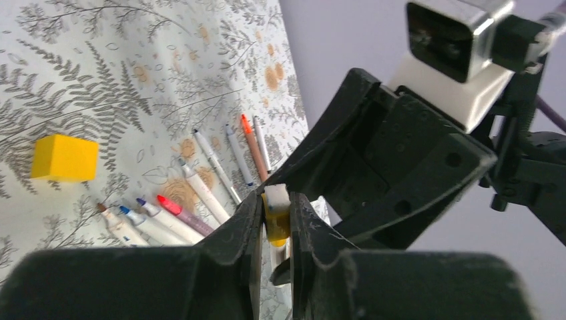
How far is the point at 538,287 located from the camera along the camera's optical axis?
0.518m

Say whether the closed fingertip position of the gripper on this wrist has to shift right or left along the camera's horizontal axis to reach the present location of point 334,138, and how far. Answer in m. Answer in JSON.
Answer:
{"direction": "right", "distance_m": 0.033}

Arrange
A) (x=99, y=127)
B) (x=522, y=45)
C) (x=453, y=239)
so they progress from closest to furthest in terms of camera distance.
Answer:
(x=522, y=45) < (x=99, y=127) < (x=453, y=239)

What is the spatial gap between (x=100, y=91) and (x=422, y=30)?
8.93 inches

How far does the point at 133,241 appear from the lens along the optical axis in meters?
0.222

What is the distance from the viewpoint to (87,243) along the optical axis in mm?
199

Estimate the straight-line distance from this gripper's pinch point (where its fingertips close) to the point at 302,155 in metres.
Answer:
0.041

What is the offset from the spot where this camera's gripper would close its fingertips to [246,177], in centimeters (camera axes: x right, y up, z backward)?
(-4.6, 0.0, -21.9)

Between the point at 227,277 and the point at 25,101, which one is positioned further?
the point at 25,101

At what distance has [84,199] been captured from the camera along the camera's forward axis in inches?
7.92

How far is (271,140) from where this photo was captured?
0.452m

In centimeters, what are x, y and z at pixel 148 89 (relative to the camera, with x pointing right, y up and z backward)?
(-12.4, 6.8, -26.0)

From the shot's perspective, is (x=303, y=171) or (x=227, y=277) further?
(x=303, y=171)

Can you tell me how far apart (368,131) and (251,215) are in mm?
108

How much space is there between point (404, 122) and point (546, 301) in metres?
0.607

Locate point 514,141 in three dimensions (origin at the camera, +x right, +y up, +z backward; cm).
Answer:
(16.5, 1.5, -20.4)

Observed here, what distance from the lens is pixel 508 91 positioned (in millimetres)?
201

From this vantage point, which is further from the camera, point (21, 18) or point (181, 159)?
point (181, 159)

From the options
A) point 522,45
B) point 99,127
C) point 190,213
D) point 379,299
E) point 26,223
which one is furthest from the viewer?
point 190,213

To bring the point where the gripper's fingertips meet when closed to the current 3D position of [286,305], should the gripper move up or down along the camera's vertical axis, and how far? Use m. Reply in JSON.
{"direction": "down", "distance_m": 0.195}

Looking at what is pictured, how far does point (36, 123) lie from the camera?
0.182 metres

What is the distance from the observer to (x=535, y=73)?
7.62 inches

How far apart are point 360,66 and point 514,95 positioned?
0.370 meters

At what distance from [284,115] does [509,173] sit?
35.3 cm

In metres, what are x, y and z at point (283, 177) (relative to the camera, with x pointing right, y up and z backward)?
(-0.001, -0.009, -0.178)

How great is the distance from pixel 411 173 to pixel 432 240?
51.7 cm

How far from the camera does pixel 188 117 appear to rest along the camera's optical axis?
0.986 ft
